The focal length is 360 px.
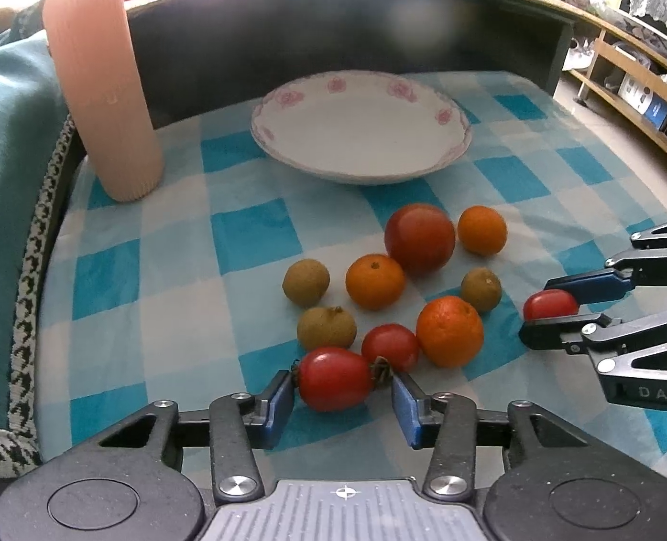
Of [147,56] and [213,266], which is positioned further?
[147,56]

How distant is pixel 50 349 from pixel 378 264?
0.208m

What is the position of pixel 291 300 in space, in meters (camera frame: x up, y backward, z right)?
(-0.016, -0.187, -0.022)

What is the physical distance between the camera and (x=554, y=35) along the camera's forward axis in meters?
0.341

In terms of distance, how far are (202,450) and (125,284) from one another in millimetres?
120

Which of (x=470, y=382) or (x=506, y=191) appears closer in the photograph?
(x=470, y=382)

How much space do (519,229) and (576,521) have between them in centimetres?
22.6

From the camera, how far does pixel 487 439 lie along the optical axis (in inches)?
3.47

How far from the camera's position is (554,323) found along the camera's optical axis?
5.98 inches

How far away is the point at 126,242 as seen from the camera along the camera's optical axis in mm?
224

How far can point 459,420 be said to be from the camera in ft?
0.274

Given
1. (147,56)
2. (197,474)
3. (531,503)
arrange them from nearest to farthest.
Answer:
(531,503) < (197,474) < (147,56)

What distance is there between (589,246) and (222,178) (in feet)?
0.947

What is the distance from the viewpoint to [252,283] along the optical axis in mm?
204

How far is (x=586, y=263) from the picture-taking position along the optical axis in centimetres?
21.2

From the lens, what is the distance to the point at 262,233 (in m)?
0.227

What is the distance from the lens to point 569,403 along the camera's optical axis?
155mm

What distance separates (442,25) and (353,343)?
356 mm

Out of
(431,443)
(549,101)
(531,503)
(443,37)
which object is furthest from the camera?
(549,101)

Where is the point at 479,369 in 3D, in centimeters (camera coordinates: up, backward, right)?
(-5.1, -17.1, 7.7)

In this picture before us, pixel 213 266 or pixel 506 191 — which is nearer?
pixel 213 266

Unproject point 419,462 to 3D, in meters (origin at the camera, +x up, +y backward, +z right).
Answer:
(-0.088, -0.144, 0.039)

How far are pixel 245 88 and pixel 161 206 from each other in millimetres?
158
